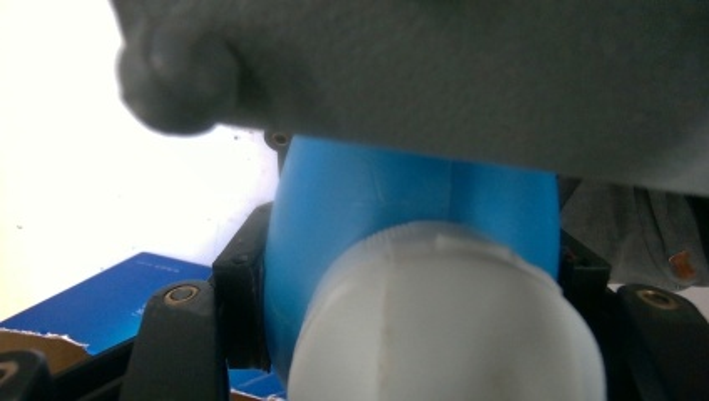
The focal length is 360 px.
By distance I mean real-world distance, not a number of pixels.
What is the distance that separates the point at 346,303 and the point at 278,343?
3.3 cm

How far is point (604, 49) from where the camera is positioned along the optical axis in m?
0.047

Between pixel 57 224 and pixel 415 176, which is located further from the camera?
pixel 57 224

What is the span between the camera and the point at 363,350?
56 millimetres

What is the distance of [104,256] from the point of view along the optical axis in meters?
0.414

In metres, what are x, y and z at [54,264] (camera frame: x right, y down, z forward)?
(-0.353, 0.075, 0.422)

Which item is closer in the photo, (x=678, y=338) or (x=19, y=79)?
(x=678, y=338)

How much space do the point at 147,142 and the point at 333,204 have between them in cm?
37.4

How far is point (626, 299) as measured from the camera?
0.075m

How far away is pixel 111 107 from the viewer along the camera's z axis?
0.374 m

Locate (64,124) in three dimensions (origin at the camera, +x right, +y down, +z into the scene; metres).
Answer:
(-0.308, -0.081, 0.382)

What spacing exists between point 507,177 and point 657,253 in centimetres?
48.1

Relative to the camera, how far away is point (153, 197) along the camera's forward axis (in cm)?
39.3

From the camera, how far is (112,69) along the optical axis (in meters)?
0.365

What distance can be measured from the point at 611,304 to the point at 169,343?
0.090 metres

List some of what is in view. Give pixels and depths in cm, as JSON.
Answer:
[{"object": "white cap", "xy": [443, 326], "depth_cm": 5.6}]

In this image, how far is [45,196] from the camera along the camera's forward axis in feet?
1.321

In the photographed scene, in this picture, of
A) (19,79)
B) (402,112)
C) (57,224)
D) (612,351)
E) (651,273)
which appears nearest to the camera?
(402,112)
